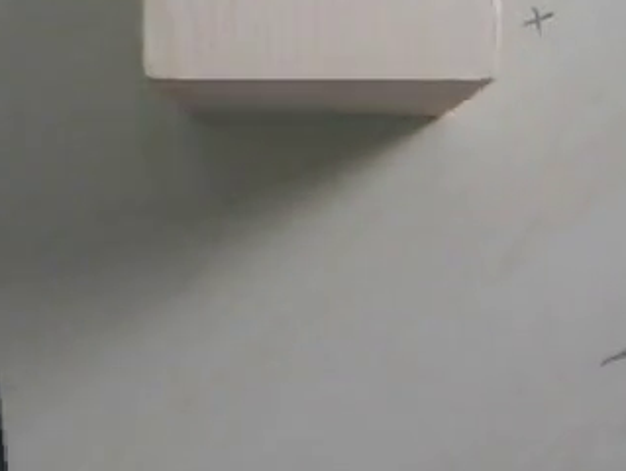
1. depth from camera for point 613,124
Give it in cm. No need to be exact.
Roughly 30 cm.
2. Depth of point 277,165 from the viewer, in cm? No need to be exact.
Roughly 29 cm.
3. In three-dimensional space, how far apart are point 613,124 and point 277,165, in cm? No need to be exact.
Roughly 11 cm.
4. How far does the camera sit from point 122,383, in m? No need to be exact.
Roughly 0.29 m.
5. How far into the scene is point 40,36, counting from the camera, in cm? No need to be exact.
Roughly 29 cm.
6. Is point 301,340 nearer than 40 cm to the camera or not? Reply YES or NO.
YES.
